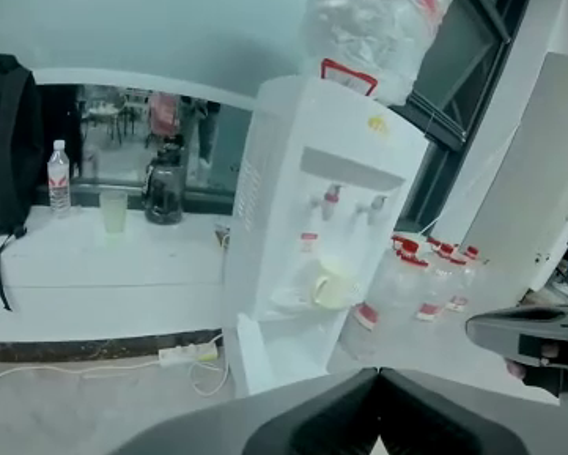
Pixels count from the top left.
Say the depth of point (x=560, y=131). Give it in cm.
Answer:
roughly 64.5 centimetres
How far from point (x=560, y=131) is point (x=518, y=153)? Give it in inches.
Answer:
roughly 10.9 inches
